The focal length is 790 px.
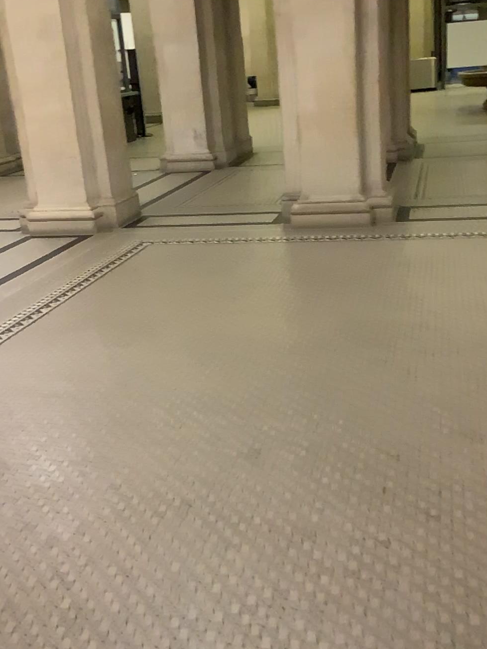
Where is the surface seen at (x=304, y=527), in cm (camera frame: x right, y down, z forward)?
(20, 68, 265)

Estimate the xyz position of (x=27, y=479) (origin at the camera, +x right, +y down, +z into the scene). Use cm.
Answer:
(-83, 60, 312)

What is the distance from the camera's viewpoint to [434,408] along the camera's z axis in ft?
11.2

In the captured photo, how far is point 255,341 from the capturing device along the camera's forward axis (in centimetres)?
435

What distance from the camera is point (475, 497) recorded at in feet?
8.94

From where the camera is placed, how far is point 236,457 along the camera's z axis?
10.3 ft

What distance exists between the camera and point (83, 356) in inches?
172

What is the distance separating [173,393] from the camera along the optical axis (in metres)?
3.78

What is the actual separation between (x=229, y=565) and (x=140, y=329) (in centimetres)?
237

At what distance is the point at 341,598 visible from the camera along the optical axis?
7.57ft

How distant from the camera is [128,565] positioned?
2537 millimetres

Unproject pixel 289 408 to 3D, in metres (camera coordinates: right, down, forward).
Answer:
(0.20, 0.37, 3.54)

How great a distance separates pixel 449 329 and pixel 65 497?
230 cm

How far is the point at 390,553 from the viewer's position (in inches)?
97.8
